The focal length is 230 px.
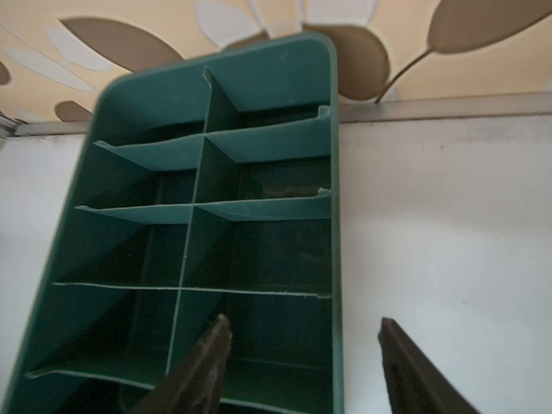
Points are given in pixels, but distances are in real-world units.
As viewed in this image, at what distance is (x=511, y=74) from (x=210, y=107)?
272 millimetres

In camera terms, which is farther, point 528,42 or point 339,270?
point 528,42

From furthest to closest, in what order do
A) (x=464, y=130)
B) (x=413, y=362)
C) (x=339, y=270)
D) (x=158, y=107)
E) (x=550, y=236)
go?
(x=158, y=107) → (x=464, y=130) → (x=550, y=236) → (x=339, y=270) → (x=413, y=362)

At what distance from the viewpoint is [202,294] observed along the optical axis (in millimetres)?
198

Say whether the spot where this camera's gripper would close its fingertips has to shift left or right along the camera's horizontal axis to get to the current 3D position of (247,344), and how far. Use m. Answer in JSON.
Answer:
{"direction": "left", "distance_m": 0.034}

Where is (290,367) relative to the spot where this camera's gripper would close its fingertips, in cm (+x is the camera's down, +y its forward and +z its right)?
(7.7, 10.1, 0.3)

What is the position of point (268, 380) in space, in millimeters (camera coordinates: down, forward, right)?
(117, 173, -4)

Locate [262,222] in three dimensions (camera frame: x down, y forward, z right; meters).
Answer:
(0.014, 0.243, -0.012)

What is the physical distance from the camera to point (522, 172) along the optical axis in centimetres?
17.2

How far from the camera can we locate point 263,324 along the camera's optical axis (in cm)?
21.7

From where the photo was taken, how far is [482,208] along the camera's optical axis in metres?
0.177

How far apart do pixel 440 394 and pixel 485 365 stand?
0.157 meters

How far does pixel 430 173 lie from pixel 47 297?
337 millimetres

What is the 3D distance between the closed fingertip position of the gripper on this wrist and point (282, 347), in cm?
12.9

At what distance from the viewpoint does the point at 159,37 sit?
0.232 metres

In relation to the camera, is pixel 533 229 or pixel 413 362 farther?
pixel 533 229

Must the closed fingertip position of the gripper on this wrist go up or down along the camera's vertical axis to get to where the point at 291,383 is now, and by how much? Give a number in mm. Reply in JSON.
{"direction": "down", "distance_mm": 69}

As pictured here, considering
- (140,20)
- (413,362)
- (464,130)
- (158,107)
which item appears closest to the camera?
(413,362)

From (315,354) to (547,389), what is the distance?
6.23 inches

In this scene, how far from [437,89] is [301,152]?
14.9 centimetres

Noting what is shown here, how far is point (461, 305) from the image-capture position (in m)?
0.166

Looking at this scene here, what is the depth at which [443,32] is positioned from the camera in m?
0.166

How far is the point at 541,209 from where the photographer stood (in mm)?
162

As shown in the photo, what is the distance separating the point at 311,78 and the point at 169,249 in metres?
0.227

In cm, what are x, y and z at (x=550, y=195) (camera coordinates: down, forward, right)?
(-0.9, 16.2, 21.8)

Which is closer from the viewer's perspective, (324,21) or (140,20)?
(324,21)

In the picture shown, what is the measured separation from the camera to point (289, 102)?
24.2cm
